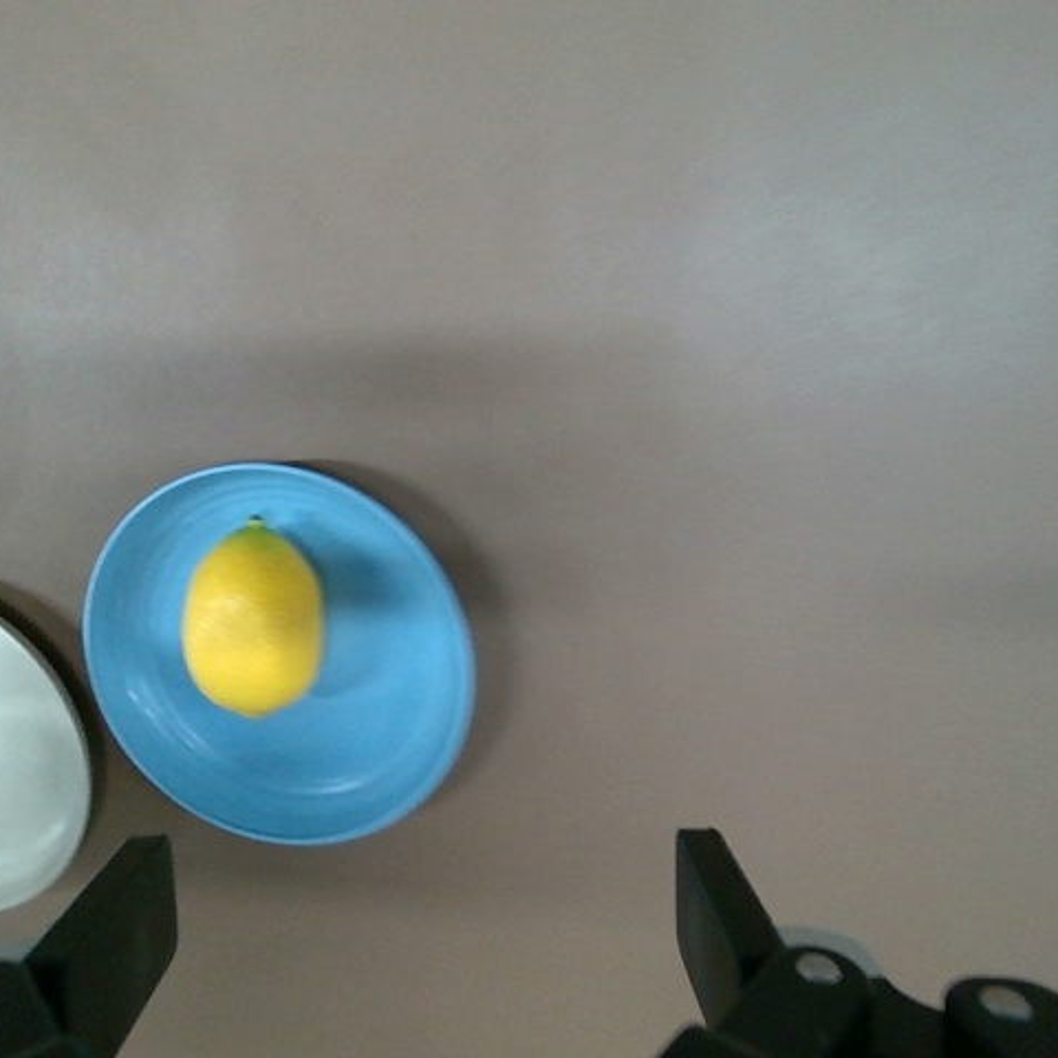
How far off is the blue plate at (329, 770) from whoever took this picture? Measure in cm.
About 43.7 cm from the camera.
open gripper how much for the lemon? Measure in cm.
7.0 cm or so.
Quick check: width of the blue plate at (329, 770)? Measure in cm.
About 19.5 cm.
